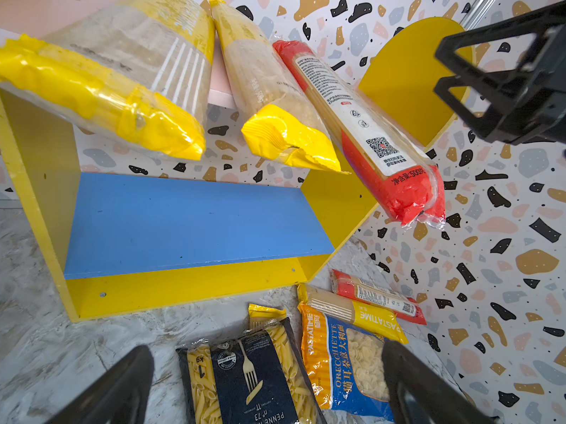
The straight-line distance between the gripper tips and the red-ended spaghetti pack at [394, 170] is 18.3 cm.
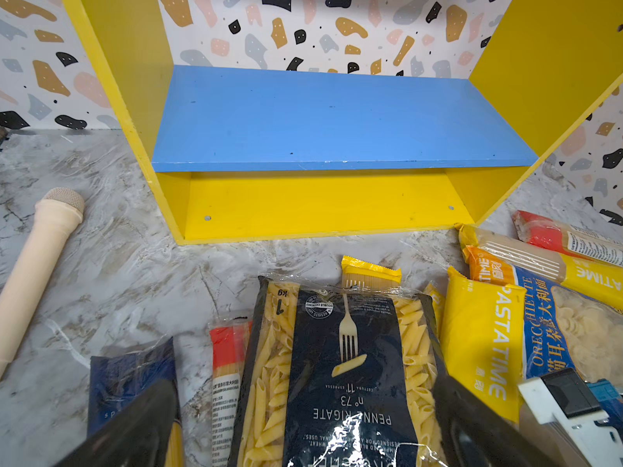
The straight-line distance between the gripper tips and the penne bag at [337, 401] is 15.6 cm.
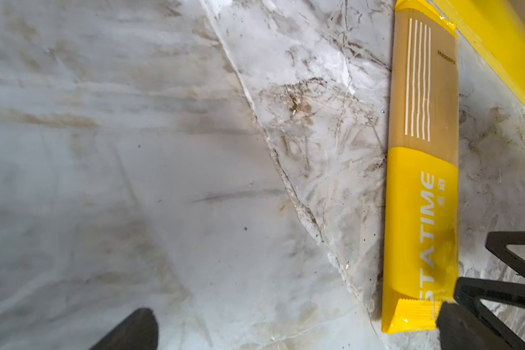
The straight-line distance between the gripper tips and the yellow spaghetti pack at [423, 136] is 19.9 cm.
